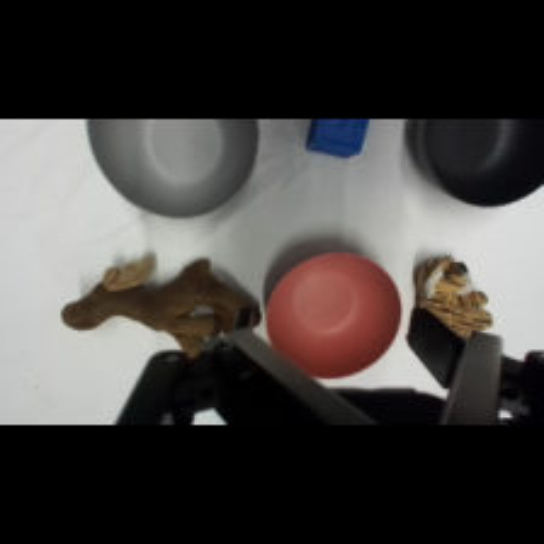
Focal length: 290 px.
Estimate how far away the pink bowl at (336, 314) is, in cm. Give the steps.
True size: about 16.8 cm
Opposite edges: (293, 273), (379, 358)
Size in the image = sqrt((379 - 293)^2 + (358 - 273)^2) = 121 px
Depth = focal length * true size / size in the image = 290 * 16.8 / 121 = 40.3 cm
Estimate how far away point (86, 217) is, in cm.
37.8
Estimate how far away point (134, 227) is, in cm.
38.5
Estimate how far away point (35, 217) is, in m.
0.374
